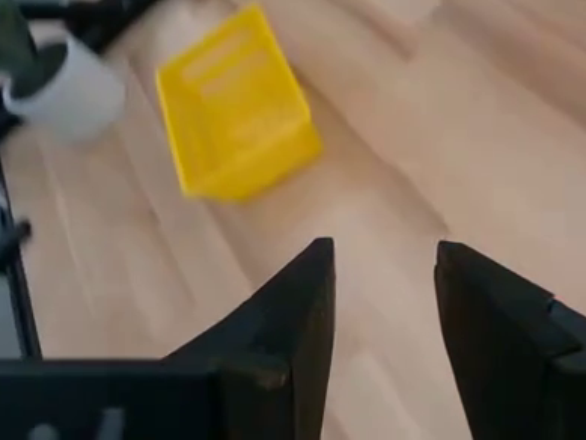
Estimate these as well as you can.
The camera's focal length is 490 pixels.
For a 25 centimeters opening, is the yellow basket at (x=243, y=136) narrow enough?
Yes.
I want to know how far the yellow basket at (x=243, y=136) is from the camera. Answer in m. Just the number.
0.442
